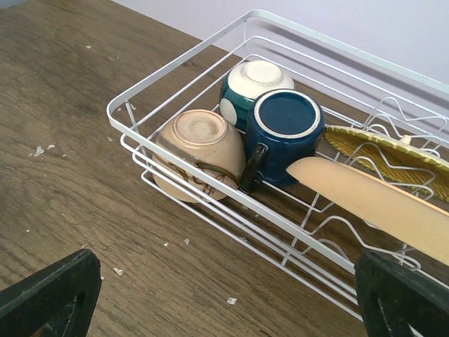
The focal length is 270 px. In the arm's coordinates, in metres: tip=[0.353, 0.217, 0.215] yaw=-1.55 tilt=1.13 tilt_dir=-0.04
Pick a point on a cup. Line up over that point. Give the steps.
Cup: pixel (285, 119)
Spot straight below the gripper: below the image
Offset right in the image ≈ 0.074 m
Offset up in the image ≈ 0.190 m
Image right, in the arm's axes = (cos(yaw), sin(yaw)) = (cos(-1.55), sin(-1.55)) = (0.021, -1.000)
Image up, in the arm's axes = (-sin(yaw), cos(yaw)) = (1.000, 0.021)
Move = offset right · image right + offset up · image up = 0.074 · (0.021, -1.000) + 0.190 · (1.000, 0.021) = (0.192, -0.070) m
New position = tip + move = (0.353, 0.217) + (0.192, -0.070) = (0.545, 0.147) m
Length of the move = √(0.192² + (-0.070)²) = 0.204 m
Lined up before moving (within 0.02 m)? 0.204 ≥ 0.02, so no
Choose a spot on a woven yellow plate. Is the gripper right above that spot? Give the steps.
Woven yellow plate: pixel (432, 163)
Spot straight below the gripper: below the image
Offset right in the image ≈ 0.172 m
Offset up in the image ≈ 0.108 m
Image right, in the arm's axes = (cos(yaw), sin(yaw)) = (cos(-1.55), sin(-1.55)) = (0.021, -1.000)
Image up, in the arm's axes = (-sin(yaw), cos(yaw)) = (1.000, 0.021)
Move = offset right · image right + offset up · image up = 0.172 · (0.021, -1.000) + 0.108 · (1.000, 0.021) = (0.112, -0.170) m
New position = tip + move = (0.353, 0.217) + (0.112, -0.170) = (0.465, 0.047) m
Length of the move = √(0.112² + (-0.170)²) = 0.204 m
Lined up (within 0.02 m)? 0.204 ≥ 0.02, so no
